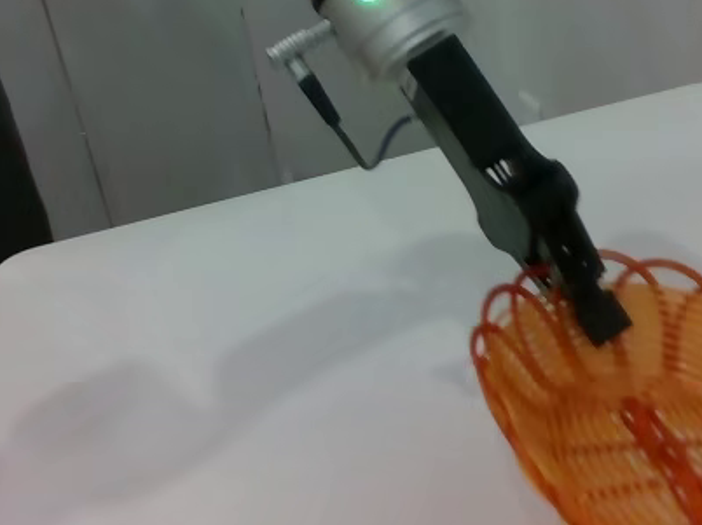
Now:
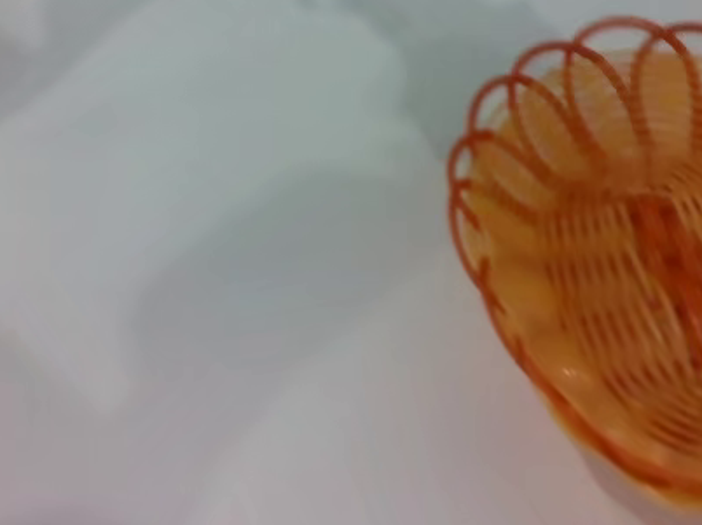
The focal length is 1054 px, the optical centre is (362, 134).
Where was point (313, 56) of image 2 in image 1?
[405, 412]
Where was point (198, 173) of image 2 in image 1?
[291, 519]
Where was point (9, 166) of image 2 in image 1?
[113, 498]
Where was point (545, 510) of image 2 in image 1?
out of view
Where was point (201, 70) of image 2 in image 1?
[299, 417]
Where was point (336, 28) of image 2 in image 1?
[427, 387]
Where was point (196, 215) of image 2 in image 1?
out of view
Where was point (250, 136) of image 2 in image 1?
[343, 486]
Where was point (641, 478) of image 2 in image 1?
out of view
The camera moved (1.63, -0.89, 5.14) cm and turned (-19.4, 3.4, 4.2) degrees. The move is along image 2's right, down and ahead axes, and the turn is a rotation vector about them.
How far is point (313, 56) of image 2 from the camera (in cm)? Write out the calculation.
In image 1: (405, 412)
Lens distortion: small
Corrected for the turn = (405, 412) rotated by (19.4, -3.4, -4.2) degrees = (348, 47)
Disparity in x = 348 - 313 = 35 px
Pixels from centre = 348 - 362 = -14 px
Depth = (focal length * move right - pixels from centre * move ahead) / disparity = (1054 * 1.63 - (-14) * 5.14) / 35 = (1718.02 - (-71.96)) / 35 = 1789.98 / 35 = 51.1 cm
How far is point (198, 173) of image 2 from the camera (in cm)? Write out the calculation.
In image 1: (291, 519)
Lens distortion: small
Corrected for the turn = (291, 519) rotated by (19.4, -3.4, -4.2) degrees = (248, 153)
Disparity in x = 248 - 198 = 50 px
Pixels from centre = 248 - 362 = -114 px
Depth = (focal length * move right - pixels from centre * move ahead) / disparity = (1054 * 1.63 - (-114) * 5.14) / 50 = (1718.02 - (-585.96)) / 50 = 2303.98 / 50 = 46.1 cm
